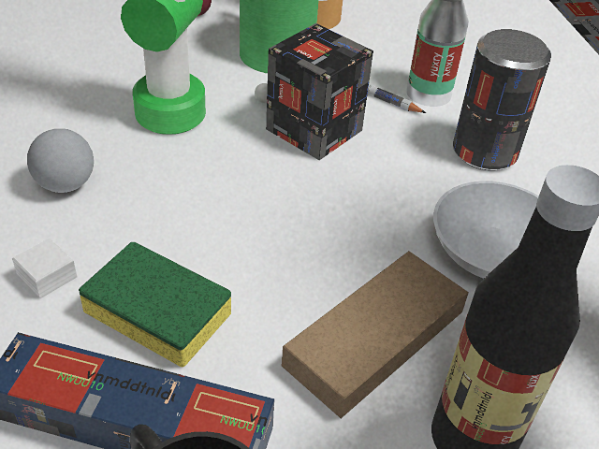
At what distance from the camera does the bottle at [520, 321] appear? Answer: about 15.8 inches
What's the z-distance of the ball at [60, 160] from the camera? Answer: about 25.3 inches
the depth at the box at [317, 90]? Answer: about 26.9 inches
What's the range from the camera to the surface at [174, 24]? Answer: about 26.1 inches
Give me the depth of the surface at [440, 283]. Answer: about 23.2 inches
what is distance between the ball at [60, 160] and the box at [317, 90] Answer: about 9.2 inches
